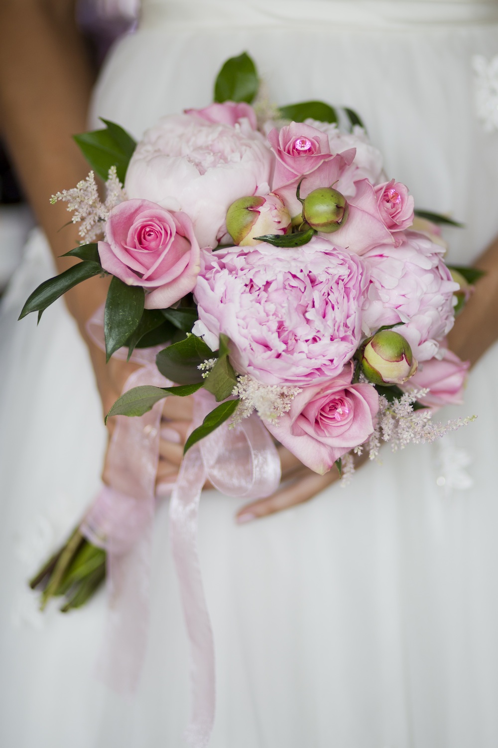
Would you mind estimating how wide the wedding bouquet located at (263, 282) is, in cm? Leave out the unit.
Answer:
27
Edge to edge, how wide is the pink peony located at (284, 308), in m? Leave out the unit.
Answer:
0.10
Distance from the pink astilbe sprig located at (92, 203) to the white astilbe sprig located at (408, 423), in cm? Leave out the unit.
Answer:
24
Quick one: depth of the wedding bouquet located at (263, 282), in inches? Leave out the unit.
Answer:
17
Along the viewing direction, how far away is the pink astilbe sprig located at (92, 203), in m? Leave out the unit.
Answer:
0.49
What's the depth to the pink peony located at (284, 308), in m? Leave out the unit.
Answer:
0.43
